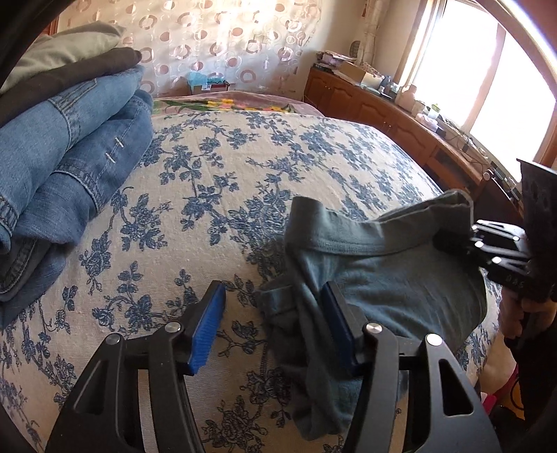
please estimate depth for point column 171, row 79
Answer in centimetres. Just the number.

132.6

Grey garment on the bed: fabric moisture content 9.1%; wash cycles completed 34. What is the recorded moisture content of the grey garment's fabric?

9.1%

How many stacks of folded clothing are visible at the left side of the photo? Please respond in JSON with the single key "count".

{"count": 1}

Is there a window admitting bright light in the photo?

Yes, there is.

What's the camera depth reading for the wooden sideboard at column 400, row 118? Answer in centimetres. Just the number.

111.0

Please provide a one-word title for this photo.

Laundry

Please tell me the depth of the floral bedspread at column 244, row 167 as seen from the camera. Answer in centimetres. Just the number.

20.6

